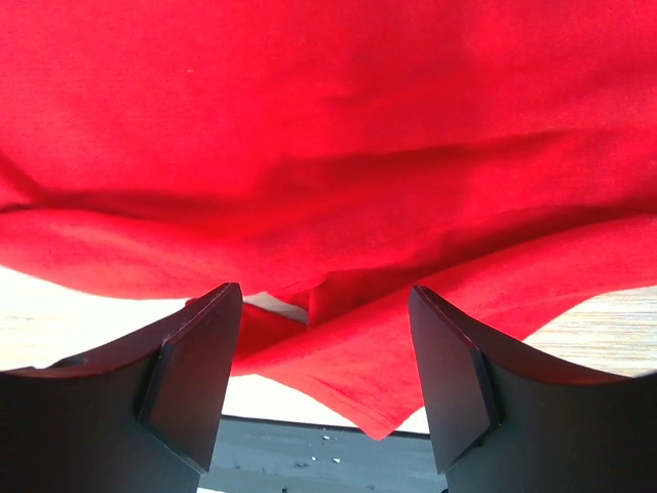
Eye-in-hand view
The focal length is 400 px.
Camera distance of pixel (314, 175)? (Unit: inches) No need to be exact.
About 6 in.
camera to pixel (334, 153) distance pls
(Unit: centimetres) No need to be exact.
16 cm.
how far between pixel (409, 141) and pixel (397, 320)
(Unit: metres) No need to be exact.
Somewhere around 0.08 m.
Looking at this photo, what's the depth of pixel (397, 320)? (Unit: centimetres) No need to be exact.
The camera is 18 cm from pixel (397, 320).
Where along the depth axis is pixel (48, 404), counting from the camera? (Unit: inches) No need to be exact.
About 2 in from the camera.
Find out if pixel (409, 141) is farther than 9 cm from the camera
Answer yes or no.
Yes
